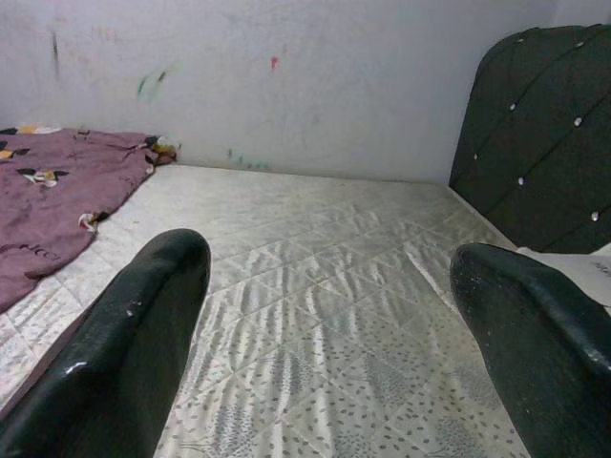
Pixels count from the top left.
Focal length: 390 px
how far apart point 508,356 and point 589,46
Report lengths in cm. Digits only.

111.8

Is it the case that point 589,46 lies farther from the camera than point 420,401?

Yes

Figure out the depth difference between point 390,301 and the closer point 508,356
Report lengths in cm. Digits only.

71.0

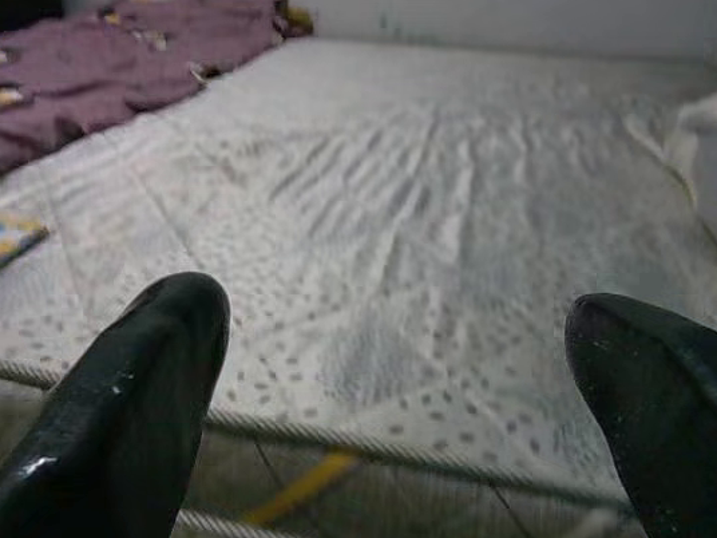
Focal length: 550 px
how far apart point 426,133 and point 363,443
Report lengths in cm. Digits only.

59.5

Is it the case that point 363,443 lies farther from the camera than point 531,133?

No

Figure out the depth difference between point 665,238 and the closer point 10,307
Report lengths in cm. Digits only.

12.7

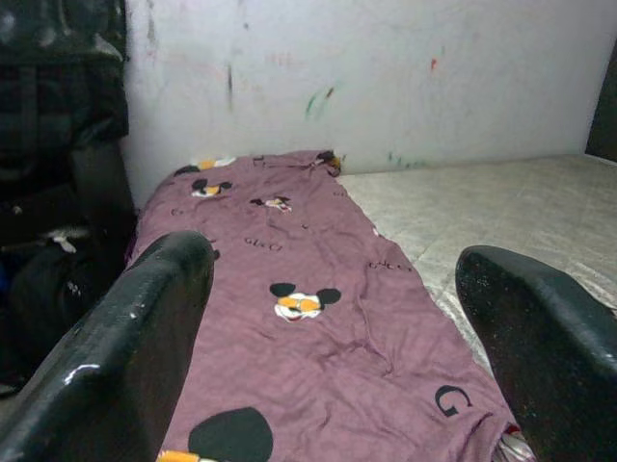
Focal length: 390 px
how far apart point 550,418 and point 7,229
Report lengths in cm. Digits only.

123.8

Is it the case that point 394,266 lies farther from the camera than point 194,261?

Yes

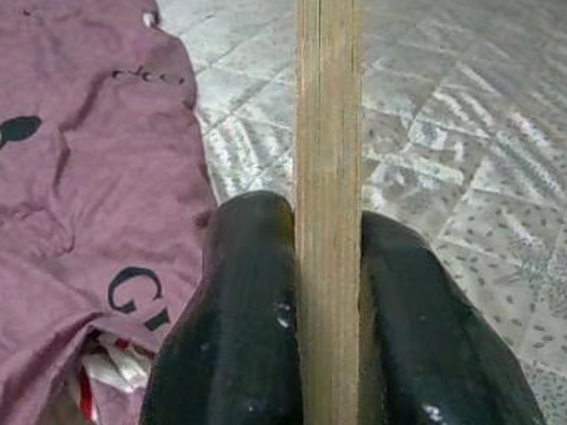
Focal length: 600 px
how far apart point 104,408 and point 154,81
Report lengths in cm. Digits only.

49.4

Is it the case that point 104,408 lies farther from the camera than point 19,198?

No

